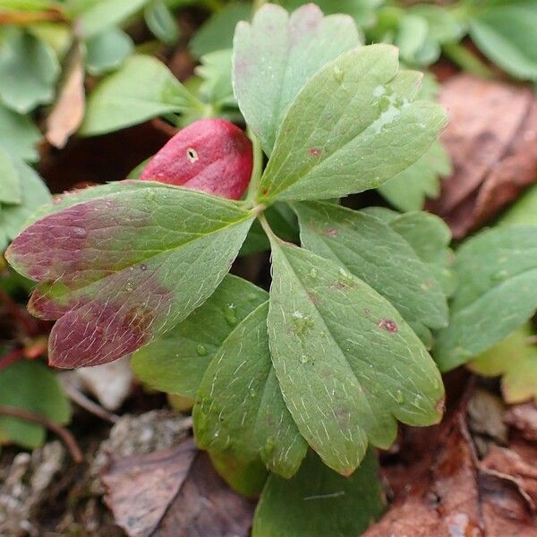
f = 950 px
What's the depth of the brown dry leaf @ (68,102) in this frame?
9.1 cm
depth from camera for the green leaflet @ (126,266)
7.0 cm
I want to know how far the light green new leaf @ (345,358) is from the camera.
7.2 cm
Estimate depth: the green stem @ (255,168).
8.0 cm
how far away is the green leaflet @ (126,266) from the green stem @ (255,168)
1.6 cm
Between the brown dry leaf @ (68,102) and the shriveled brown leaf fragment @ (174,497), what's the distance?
3.9 cm
